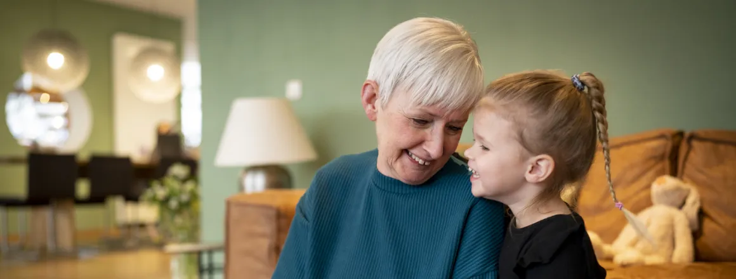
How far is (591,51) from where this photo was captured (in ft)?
10.1

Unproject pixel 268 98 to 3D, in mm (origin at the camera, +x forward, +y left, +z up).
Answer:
(3832, 551, 227)

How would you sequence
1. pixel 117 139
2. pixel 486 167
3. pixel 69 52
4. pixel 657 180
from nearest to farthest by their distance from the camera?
pixel 486 167 < pixel 657 180 < pixel 69 52 < pixel 117 139

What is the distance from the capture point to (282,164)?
4352 millimetres

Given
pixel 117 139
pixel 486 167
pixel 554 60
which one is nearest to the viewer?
pixel 486 167

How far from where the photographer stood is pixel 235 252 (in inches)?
102

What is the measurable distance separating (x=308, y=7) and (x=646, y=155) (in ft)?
7.60

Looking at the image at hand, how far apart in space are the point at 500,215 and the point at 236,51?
12.0 ft

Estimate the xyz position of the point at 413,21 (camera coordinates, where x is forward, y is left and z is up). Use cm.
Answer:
(124, -8, 21)

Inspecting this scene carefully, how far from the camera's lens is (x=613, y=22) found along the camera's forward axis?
9.90ft

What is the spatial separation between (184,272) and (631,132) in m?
2.39

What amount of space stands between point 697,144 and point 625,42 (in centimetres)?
61

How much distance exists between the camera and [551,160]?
3.93 ft

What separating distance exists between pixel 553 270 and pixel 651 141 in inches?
68.9

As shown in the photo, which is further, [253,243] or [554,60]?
[554,60]

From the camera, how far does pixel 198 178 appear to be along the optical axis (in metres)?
7.16

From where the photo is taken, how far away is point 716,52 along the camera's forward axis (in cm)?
281

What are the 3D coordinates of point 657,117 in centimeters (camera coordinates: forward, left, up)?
(296, -124, 9)

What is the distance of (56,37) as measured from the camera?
4.77 m

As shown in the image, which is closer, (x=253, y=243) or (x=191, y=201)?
(x=253, y=243)

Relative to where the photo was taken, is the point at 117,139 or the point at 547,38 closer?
the point at 547,38

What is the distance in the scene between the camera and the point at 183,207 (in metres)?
4.42

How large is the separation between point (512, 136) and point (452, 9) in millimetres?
2411
